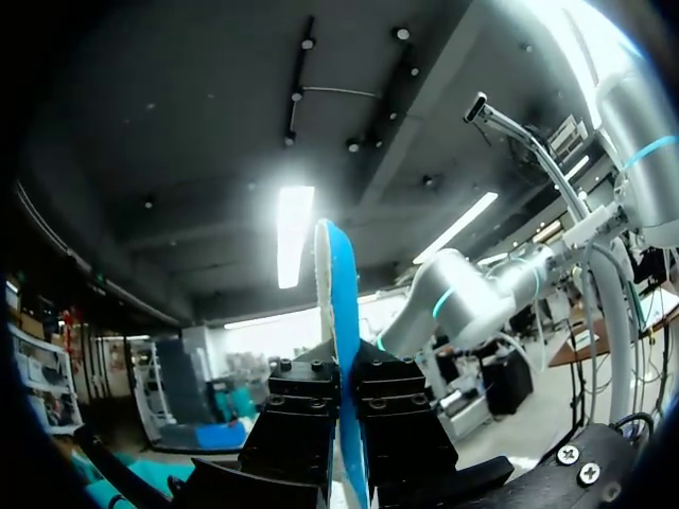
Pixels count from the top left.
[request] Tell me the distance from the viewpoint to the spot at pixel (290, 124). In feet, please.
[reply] 6.1
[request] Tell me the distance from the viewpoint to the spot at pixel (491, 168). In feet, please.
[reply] 10.3
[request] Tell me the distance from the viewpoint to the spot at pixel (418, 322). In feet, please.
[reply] 1.3
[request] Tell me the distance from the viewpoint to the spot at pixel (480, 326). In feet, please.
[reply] 1.0
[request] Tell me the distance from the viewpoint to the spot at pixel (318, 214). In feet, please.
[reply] 10.0
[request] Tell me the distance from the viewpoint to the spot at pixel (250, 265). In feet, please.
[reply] 13.6
